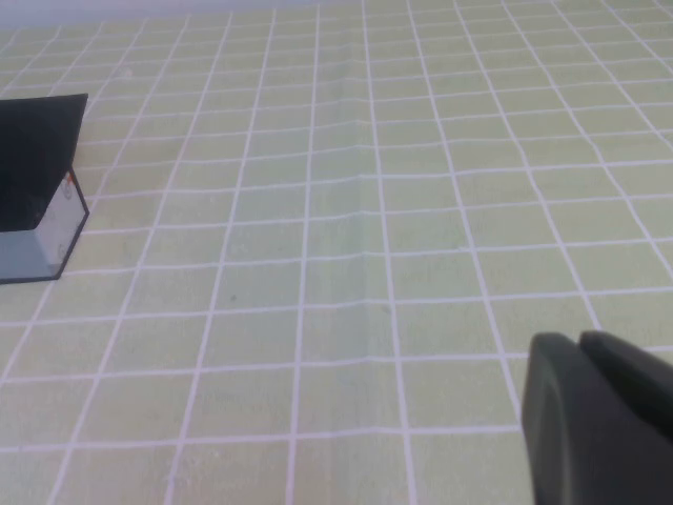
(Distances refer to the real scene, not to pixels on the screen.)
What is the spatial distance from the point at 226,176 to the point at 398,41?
0.267m

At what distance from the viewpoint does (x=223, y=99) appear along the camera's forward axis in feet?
1.773

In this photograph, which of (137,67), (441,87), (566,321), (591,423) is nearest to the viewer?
(591,423)

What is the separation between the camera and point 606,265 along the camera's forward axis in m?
0.342

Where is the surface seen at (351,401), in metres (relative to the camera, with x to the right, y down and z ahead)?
(0.011, 0.063, 0.283)

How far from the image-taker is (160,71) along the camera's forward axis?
1.966 ft

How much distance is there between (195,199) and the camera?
422mm

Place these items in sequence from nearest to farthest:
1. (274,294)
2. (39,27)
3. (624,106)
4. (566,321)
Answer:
1. (566,321)
2. (274,294)
3. (624,106)
4. (39,27)

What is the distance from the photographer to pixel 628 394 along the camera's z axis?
9.2 centimetres

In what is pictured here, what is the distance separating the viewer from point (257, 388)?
0.960 feet

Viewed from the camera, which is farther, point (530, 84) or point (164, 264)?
point (530, 84)

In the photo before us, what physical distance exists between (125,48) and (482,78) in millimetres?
361

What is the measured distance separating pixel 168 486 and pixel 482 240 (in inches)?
8.43

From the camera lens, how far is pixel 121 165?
464 mm

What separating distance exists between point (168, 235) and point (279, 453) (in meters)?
0.178

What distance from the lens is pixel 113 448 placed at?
0.273m

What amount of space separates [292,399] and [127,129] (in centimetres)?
31.3

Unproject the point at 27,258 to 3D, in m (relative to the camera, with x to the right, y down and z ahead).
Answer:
(-0.168, -0.001, 0.357)

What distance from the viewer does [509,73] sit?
539 mm

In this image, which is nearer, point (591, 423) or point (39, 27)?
point (591, 423)

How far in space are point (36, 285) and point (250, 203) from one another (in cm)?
13.6

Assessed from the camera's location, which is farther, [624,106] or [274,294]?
[624,106]

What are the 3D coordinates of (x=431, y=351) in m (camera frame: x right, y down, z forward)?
(0.050, 0.044, 0.302)
